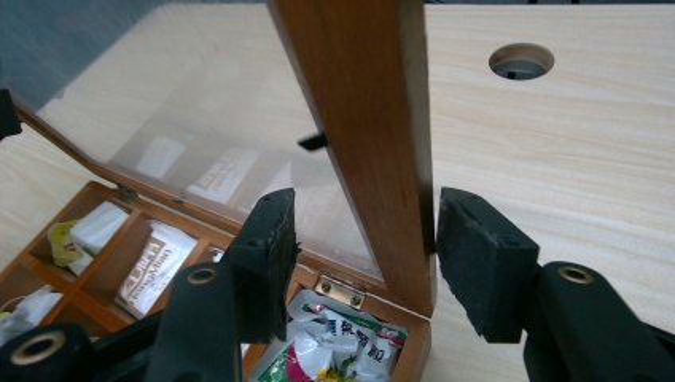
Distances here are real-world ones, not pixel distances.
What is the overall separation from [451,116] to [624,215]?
13.0cm

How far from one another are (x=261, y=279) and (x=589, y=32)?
35.4cm

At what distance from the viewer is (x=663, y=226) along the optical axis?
194 mm

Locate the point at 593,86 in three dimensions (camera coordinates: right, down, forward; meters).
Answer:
(0.194, -0.079, 0.259)

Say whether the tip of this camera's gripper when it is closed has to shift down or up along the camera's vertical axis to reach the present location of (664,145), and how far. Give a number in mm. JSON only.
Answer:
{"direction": "up", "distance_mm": 35}

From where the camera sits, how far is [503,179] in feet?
0.768

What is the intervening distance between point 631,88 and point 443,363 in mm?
240

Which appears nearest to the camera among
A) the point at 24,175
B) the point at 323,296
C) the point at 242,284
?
the point at 242,284

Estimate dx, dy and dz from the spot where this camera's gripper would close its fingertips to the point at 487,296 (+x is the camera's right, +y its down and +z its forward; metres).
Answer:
(0.023, 0.016, -0.041)

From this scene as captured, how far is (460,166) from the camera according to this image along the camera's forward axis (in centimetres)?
24.8

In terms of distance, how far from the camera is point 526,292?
70mm

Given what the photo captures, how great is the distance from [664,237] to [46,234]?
384 mm

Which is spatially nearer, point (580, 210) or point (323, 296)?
point (323, 296)

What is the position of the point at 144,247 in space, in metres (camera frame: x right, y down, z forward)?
(-0.128, 0.038, 0.229)

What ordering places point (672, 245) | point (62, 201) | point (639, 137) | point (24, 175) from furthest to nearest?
point (24, 175) → point (62, 201) → point (639, 137) → point (672, 245)

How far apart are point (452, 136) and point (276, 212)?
0.213 meters

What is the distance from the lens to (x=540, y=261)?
0.199m

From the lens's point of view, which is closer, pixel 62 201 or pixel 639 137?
pixel 639 137

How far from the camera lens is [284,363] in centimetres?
15.5

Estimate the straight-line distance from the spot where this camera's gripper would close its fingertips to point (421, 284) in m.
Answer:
0.037

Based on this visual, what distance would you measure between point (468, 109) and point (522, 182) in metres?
0.078

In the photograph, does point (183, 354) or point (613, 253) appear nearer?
point (183, 354)

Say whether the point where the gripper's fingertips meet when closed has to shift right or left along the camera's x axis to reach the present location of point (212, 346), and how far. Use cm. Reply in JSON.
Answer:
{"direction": "left", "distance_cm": 2.7}

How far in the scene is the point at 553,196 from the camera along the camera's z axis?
21.9cm

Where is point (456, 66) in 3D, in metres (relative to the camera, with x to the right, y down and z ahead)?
(0.106, -0.111, 0.308)

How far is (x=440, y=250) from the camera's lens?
94 millimetres

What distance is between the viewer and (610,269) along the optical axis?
0.188 m
